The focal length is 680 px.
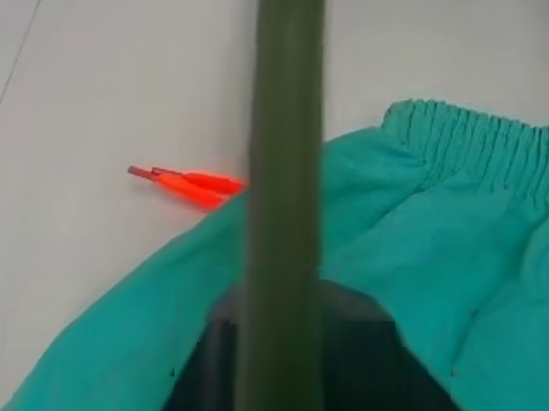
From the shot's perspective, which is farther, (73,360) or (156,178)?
(156,178)

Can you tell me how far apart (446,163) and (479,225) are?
0.80 inches

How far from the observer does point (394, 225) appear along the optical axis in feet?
0.55

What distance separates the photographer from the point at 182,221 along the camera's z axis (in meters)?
0.23

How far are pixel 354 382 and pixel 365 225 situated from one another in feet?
0.35

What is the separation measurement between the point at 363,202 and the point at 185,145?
0.09 metres

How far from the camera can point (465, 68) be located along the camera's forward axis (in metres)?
0.24

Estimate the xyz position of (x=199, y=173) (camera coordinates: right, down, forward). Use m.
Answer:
(-0.026, -0.011, 0.231)

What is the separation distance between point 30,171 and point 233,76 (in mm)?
85

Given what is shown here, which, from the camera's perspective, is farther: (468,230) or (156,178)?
(156,178)

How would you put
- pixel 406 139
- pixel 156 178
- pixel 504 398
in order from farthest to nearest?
pixel 156 178 → pixel 406 139 → pixel 504 398

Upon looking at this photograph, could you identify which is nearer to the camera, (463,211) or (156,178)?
(463,211)

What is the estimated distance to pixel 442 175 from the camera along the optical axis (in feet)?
0.60

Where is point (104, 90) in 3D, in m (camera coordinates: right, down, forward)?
(-0.067, -0.045, 0.268)

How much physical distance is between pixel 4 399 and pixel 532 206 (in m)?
0.16

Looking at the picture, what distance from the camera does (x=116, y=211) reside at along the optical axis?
9.22 inches

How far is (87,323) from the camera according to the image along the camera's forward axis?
0.18m

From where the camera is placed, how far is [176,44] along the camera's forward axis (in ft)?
0.91

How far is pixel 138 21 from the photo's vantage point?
287mm

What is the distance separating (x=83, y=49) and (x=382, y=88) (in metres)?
0.13

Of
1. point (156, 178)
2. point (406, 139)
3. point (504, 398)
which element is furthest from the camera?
point (156, 178)

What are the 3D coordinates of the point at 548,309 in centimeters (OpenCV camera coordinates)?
(6.3, 2.4, 16.0)

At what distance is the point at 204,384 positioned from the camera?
2.79 inches
